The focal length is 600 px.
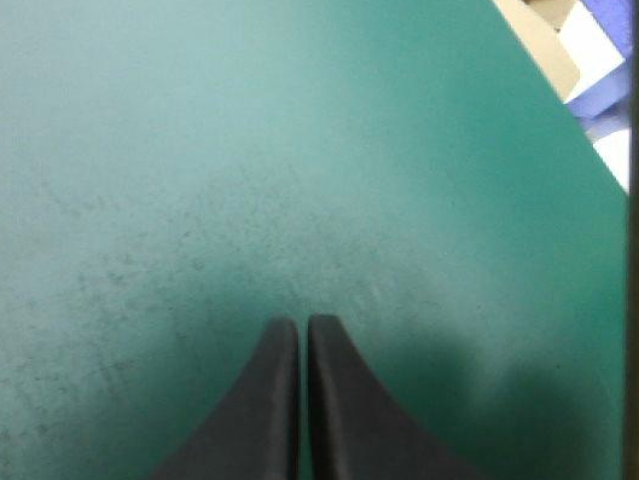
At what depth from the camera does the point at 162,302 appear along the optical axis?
0.410ft

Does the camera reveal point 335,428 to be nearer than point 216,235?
Yes

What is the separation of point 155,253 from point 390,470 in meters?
0.076

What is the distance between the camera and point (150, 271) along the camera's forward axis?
12.6cm

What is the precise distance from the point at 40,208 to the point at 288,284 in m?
0.056

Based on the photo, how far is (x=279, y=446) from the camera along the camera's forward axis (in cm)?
7.6

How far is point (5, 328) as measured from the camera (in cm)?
11.0

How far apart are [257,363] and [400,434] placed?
1.10 inches

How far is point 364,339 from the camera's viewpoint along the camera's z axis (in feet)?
0.472

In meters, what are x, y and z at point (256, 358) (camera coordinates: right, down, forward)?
(-0.010, 0.019, 0.098)

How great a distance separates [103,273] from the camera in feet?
0.398

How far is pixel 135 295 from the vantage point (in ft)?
0.403

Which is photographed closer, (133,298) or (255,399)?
(255,399)

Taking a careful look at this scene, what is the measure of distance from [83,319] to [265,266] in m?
0.041

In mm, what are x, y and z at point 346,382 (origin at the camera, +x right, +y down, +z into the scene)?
(4, 21, 91)

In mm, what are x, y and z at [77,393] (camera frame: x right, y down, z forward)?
(-45, 28, 112)

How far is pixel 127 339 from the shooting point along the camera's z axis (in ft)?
0.391

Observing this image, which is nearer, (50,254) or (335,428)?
(335,428)

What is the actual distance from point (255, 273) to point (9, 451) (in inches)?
2.29

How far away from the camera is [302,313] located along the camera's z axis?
140mm
